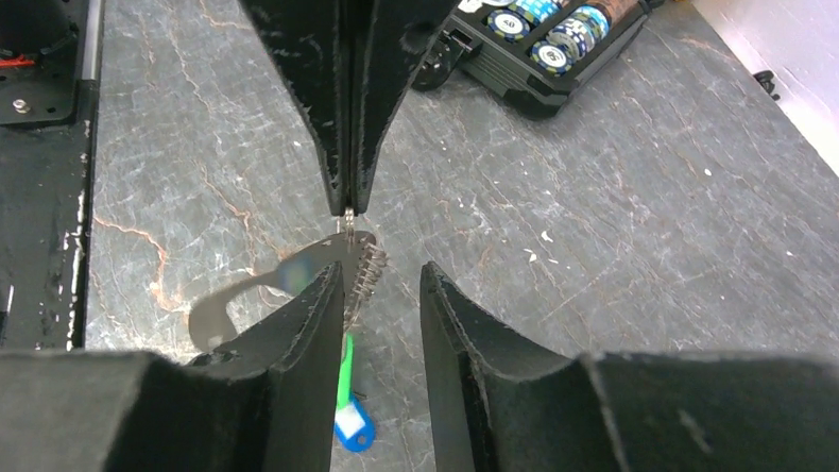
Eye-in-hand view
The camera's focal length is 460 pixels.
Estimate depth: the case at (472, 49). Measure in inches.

Estimated at 16.2 in.

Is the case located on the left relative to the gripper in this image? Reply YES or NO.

NO

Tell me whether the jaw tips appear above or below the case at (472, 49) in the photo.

The jaw tips appear below the case at (472, 49) in the photo.

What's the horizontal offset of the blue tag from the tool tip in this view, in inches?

0.8 in left, roughly.

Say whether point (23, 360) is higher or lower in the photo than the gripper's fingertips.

In the photo, point (23, 360) appears lower than the gripper's fingertips.

